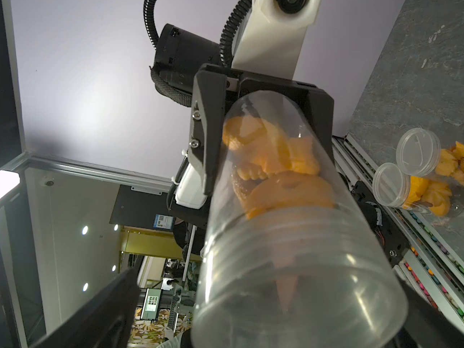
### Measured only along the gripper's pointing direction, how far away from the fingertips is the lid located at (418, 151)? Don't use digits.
twenty-four centimetres

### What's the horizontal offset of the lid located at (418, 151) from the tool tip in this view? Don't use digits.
twenty-two centimetres to the right

